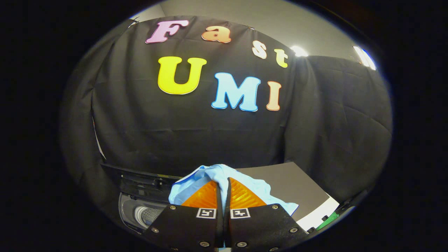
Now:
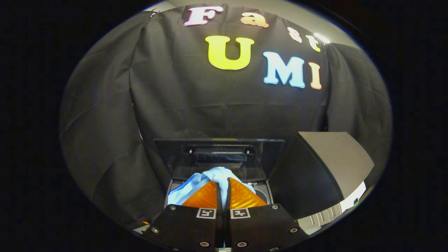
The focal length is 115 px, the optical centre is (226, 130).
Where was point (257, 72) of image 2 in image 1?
[205, 96]
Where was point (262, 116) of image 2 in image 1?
[208, 140]
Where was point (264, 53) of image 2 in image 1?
[216, 74]
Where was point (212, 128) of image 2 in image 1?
[159, 151]
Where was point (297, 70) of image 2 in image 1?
[250, 92]
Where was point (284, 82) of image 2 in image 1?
[233, 107]
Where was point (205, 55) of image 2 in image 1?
[155, 78]
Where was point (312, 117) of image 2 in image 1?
[268, 140]
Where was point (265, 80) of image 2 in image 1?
[213, 105]
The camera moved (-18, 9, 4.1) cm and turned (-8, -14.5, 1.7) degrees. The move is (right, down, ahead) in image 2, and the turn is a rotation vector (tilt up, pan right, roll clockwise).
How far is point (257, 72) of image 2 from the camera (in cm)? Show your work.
Same point in image 1: (205, 96)
Lens distortion: too large to triangulate
Estimated depth ≈ 64.4 cm
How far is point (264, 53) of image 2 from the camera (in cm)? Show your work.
Same point in image 1: (216, 74)
Lens distortion: too large to triangulate
Estimated depth ≈ 57.9 cm
